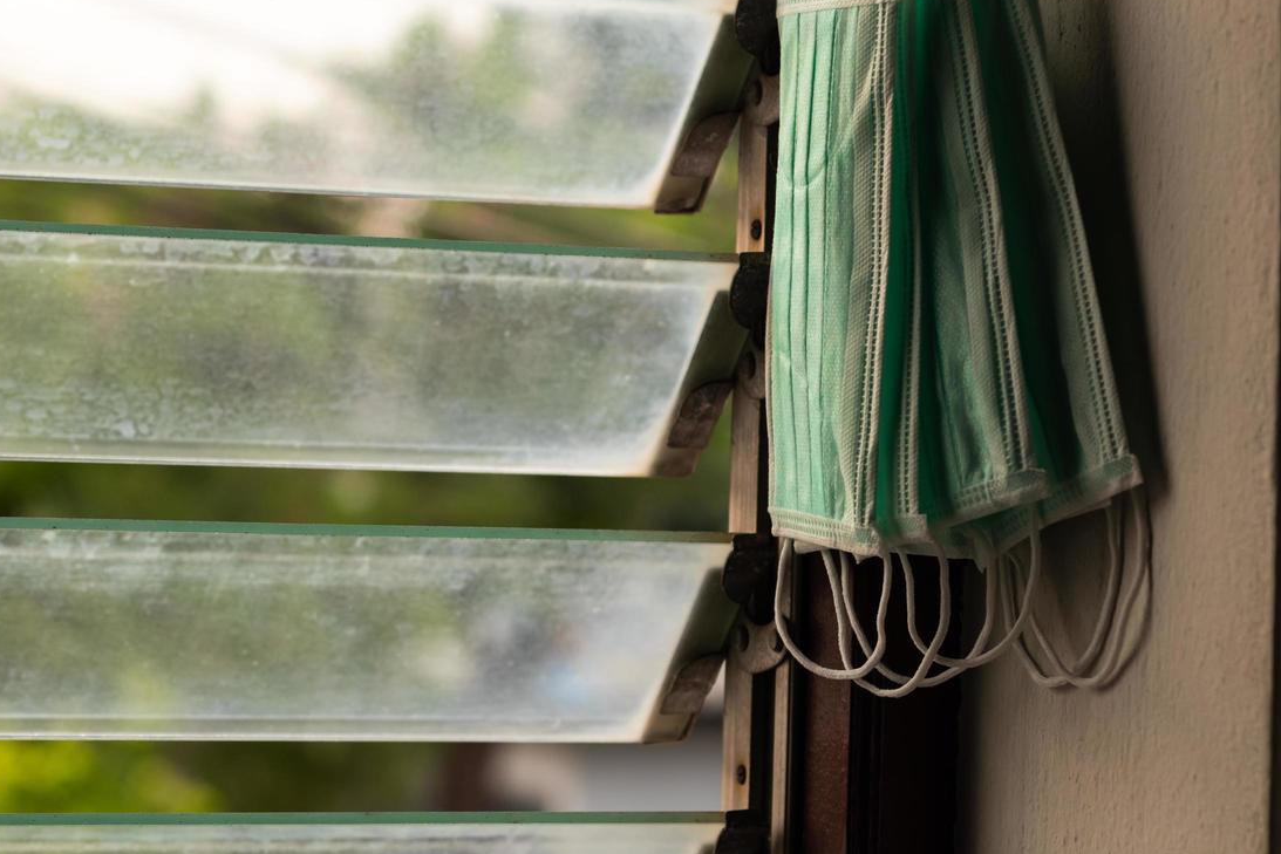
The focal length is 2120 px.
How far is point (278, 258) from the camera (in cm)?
71.0
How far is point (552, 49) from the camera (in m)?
0.723
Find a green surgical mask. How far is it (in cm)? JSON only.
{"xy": [933, 284], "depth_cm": 62.7}
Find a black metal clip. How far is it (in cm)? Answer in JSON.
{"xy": [755, 600], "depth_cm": 73.5}
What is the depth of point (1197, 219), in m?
0.591
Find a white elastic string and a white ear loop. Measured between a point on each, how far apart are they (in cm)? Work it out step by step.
White elastic string: at (1108, 617), depth ≈ 61.6 cm
White ear loop: at (983, 633), depth ≈ 63.7 cm
Difference in the image plane ≈ 3.2 cm
Depth difference = 63.7 − 61.6 = 2.1 cm
Straight-line distance = √(difference in the image plane² + depth difference²) = √(3.2² + 2.1²) = 3.8 cm
